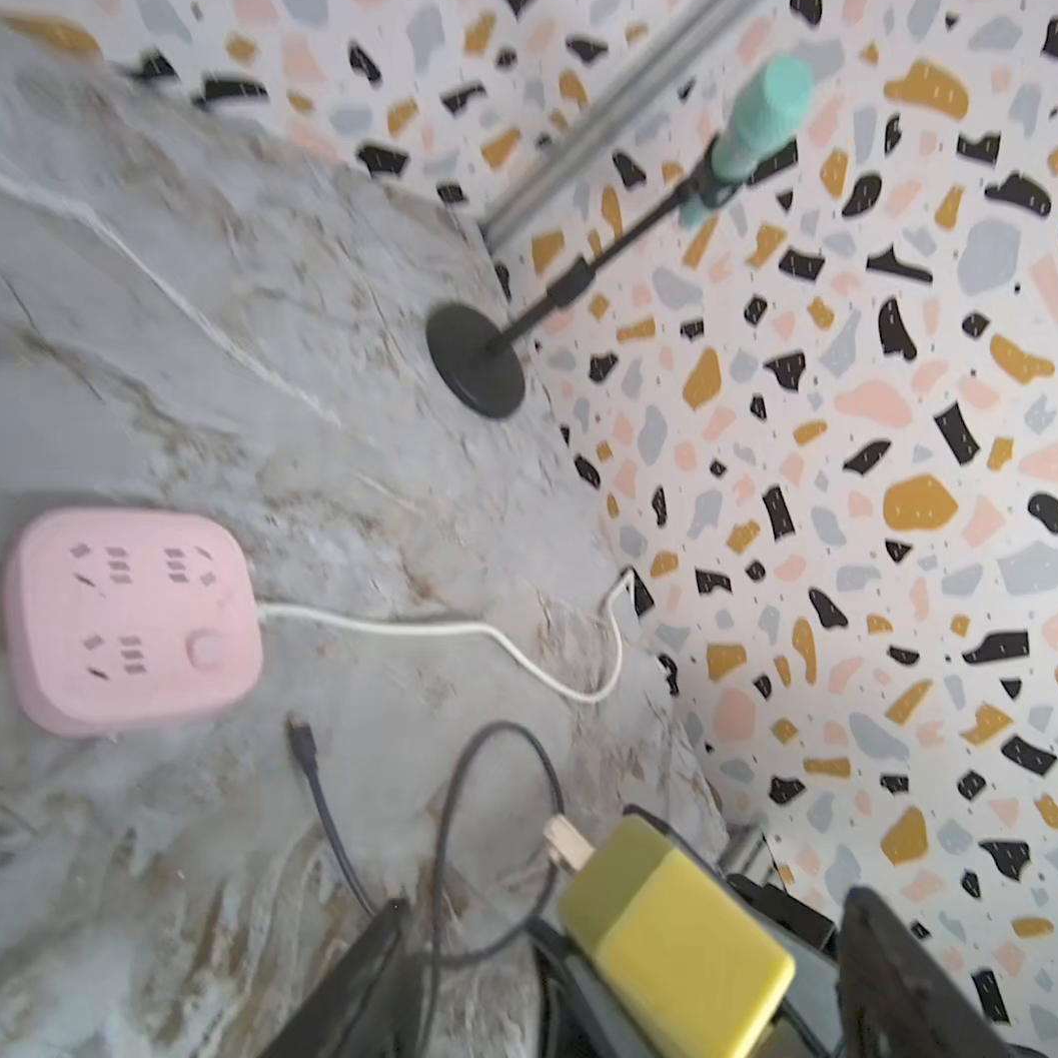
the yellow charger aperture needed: 0.029 meters
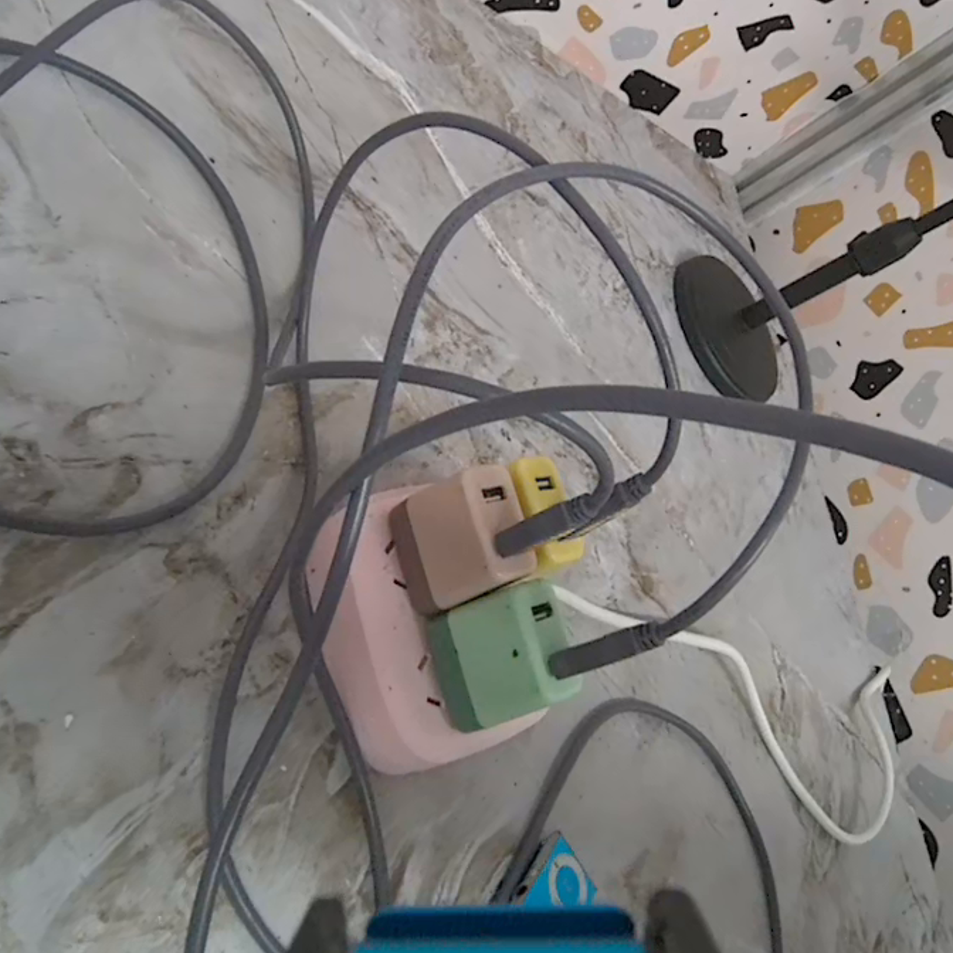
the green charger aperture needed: 0.050 meters
